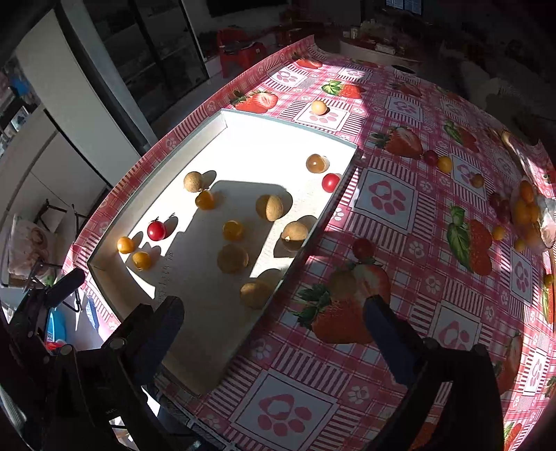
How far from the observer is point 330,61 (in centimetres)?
41.0

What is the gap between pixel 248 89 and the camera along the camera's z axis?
32.9cm

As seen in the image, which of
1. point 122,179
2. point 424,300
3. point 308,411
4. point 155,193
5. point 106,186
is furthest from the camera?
point 106,186

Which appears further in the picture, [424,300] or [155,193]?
[155,193]

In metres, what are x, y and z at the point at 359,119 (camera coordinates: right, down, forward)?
(0.137, -0.186, 0.281)

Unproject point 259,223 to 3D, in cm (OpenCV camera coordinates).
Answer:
(-1.4, -1.4, 21.6)

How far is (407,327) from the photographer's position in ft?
0.233

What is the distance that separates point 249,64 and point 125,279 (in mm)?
2055

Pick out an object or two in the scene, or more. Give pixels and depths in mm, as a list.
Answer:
- tray (115, 305): 169 mm
- tablecloth (374, 370): 143 mm

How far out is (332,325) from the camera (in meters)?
0.167

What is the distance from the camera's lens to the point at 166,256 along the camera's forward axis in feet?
0.699

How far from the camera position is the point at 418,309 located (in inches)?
6.22

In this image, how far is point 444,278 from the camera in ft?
0.536

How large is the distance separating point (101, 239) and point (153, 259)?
7.9cm

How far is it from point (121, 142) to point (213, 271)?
4.378 ft

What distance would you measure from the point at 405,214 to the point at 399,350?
181mm

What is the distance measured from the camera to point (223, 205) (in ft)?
0.760

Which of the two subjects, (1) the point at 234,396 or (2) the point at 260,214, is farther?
(2) the point at 260,214
